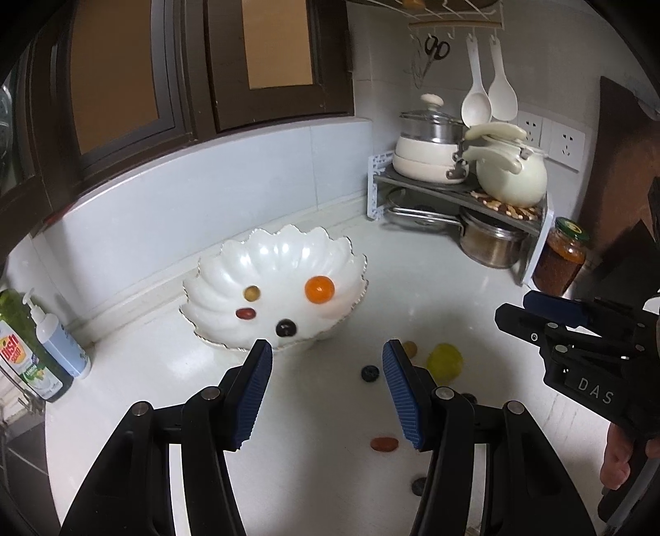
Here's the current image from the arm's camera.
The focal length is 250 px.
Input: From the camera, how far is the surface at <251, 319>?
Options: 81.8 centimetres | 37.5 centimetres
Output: 37.5 centimetres
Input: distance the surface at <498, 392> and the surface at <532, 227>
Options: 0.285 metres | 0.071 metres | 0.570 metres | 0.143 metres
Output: 0.285 metres
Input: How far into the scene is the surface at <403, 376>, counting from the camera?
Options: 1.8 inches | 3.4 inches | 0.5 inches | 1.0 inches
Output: 3.4 inches
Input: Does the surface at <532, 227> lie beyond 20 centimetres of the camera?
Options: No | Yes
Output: Yes
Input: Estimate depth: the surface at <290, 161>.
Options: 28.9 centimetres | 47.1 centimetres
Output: 47.1 centimetres
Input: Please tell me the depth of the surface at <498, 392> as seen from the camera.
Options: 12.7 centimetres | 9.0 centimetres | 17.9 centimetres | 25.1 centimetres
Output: 25.1 centimetres
